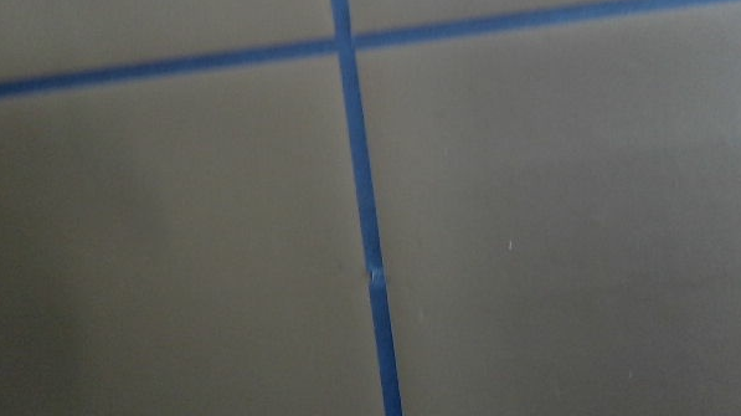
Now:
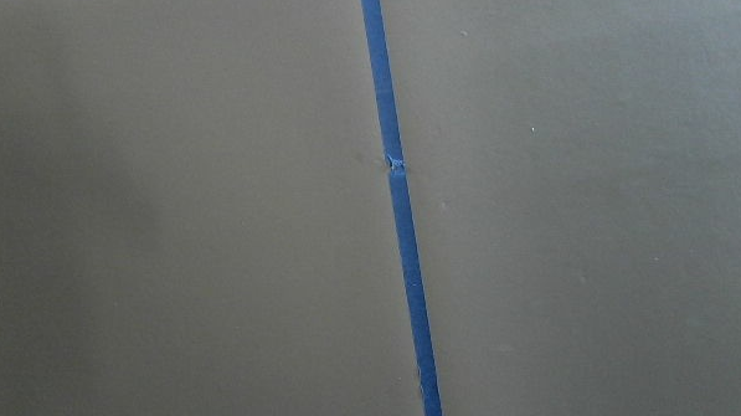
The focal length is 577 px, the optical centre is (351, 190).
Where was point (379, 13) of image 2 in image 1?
[363, 131]
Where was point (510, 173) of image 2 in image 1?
[487, 288]
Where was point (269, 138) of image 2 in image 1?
[255, 247]
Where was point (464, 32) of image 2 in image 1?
[445, 153]
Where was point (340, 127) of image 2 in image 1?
[324, 239]
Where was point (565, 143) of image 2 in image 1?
[540, 261]
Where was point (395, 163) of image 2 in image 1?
[375, 273]
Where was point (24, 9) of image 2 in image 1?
[23, 117]
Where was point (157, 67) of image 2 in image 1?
[149, 177]
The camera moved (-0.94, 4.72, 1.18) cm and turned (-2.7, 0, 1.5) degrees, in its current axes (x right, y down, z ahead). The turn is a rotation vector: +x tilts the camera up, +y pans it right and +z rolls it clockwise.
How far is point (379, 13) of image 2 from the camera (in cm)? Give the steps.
Same point in image 1: (363, 131)
Lens distortion: small
With the camera's turn undone = (363, 131) rotated by (2.7, 0, -1.5) degrees = (361, 103)
Disparity in y = 103 - 13 = 90 px
Pixels from centre = 103 - 190 = -87 px
Depth = (focal length * move down - pixels from centre * move ahead) / disparity = (577 * 4.72 - (-87) * 1.18) / 90 = (2723.44 - (-102.66)) / 90 = 2826.1 / 90 = 31.4 cm
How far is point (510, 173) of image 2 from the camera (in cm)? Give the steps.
Same point in image 1: (487, 288)
Lens distortion: small
With the camera's turn undone = (487, 288) rotated by (2.7, 0, -1.5) degrees = (488, 257)
Disparity in y = 257 - 173 = 84 px
Pixels from centre = 257 - 190 = 67 px
Depth = (focal length * move down - pixels from centre * move ahead) / disparity = (577 * 4.72 - 67 * 1.18) / 84 = (2723.44 - 79.06) / 84 = 2644.38 / 84 = 31.5 cm
